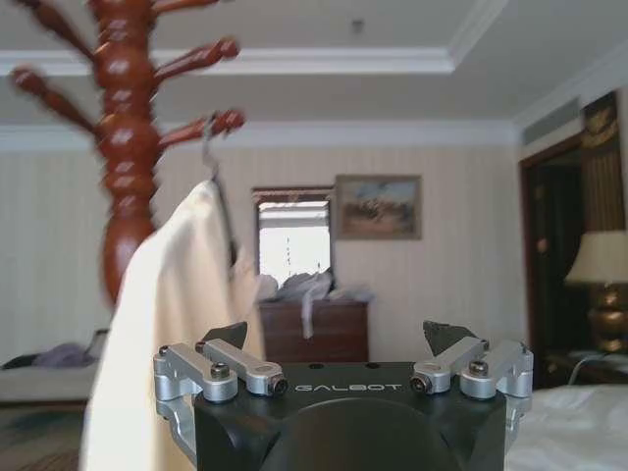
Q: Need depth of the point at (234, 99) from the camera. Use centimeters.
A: Close to 308.9 centimeters.
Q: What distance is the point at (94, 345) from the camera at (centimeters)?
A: Approximately 338.1 centimeters.
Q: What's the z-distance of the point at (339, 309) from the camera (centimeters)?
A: Estimated at 310.1 centimeters.
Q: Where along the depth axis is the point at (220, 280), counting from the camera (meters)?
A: Its depth is about 0.358 meters.
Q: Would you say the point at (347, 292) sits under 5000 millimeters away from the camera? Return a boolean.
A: True
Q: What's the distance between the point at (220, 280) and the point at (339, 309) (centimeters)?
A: Approximately 280.4 centimeters.
